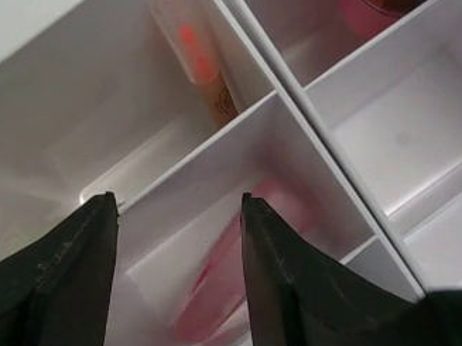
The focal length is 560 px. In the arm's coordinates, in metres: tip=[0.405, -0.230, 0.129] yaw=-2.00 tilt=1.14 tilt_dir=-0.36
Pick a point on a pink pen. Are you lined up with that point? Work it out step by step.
Pink pen: at (216, 291)
Going straight down, the gripper lands at: (220, 243)
Gap right in the picture ≈ -0.002 m
Gap up in the picture ≈ -0.022 m
Picture right, in the arm's axes = (cos(yaw), sin(yaw)) = (cos(-2.00), sin(-2.00)) = (-0.416, -0.909)
Picture up, in the arm's axes = (-sin(yaw), cos(yaw)) = (0.909, -0.416)
Move = gap right · picture right + gap up · picture up = -0.002 · (-0.416, -0.909) + (-0.022) · (0.909, -0.416) = (-0.019, 0.011) m
Goal = tip + move = (0.405, -0.230) + (-0.019, 0.011) = (0.386, -0.219) m
Distance to move = √((-0.019)² + 0.011²) = 0.022 m
Lined up (within 0.02 m)? 0.022 ≥ 0.02, so no
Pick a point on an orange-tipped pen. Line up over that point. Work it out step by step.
Orange-tipped pen: at (194, 57)
Going straight down, the gripper lands at: (220, 243)
Gap right in the picture ≈ 0.002 m
Gap up in the picture ≈ 0.053 m
Picture right, in the arm's axes = (cos(yaw), sin(yaw)) = (cos(-2.00), sin(-2.00)) = (-0.416, -0.909)
Picture up, in the arm's axes = (-sin(yaw), cos(yaw)) = (0.909, -0.416)
Move = gap right · picture right + gap up · picture up = 0.002 · (-0.416, -0.909) + 0.053 · (0.909, -0.416) = (0.047, -0.024) m
Goal = tip + move = (0.405, -0.230) + (0.047, -0.024) = (0.452, -0.254) m
Distance to move = √(0.047² + (-0.024)²) = 0.053 m
Lined up before moving (within 0.02 m)? 0.053 ≥ 0.02, so no
